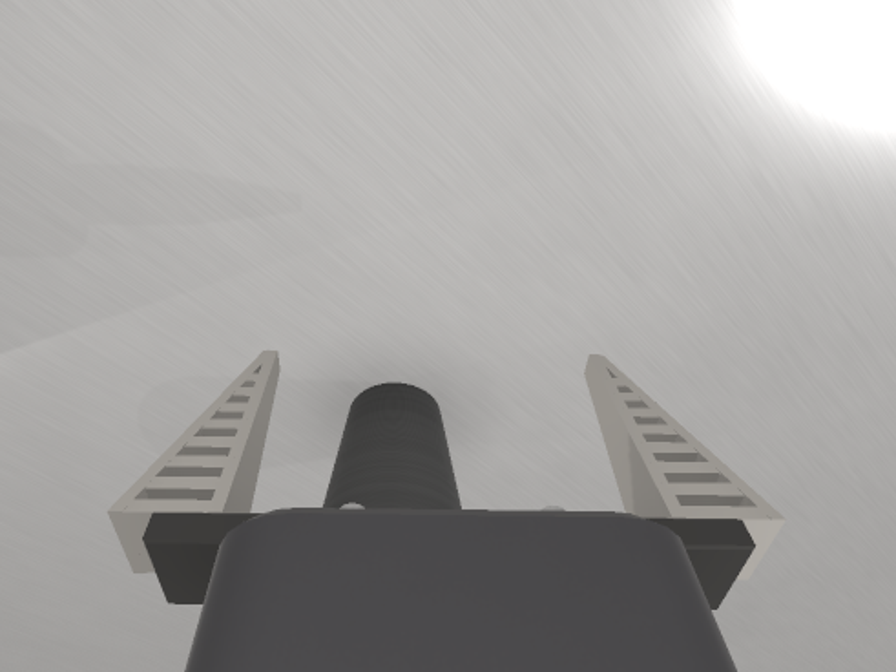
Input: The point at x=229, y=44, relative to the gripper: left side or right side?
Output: Left
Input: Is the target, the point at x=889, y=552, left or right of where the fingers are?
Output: Right
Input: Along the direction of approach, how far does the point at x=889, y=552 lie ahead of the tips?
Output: About 8.6 cm
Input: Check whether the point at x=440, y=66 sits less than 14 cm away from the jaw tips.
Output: Yes
